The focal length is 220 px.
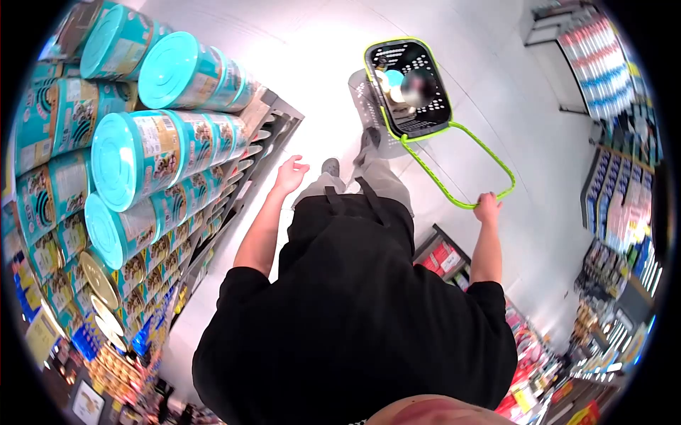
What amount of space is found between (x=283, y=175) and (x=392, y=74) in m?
1.009

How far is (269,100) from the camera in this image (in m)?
0.500

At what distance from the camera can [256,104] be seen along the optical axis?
0.499 m

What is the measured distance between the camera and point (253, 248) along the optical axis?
1.417ft

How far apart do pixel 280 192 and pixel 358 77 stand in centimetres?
111.7

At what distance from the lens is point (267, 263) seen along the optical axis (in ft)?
1.495

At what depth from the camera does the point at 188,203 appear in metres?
0.398

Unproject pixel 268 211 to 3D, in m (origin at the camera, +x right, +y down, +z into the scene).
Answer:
(-0.158, -0.002, 0.486)

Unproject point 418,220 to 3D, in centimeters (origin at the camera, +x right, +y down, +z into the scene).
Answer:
(65.2, 6.4, 165.8)

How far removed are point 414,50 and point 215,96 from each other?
1053 millimetres

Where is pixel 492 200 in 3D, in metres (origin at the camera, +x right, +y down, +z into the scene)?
(0.535, -0.041, 0.608)

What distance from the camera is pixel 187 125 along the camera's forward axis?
263 mm

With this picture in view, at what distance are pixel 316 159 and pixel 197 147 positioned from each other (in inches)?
45.16

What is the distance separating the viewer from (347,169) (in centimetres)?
143.6

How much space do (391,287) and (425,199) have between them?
145.3cm

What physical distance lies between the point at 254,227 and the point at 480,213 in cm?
66.5

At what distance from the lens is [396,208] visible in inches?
24.43

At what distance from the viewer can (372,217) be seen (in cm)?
52.8
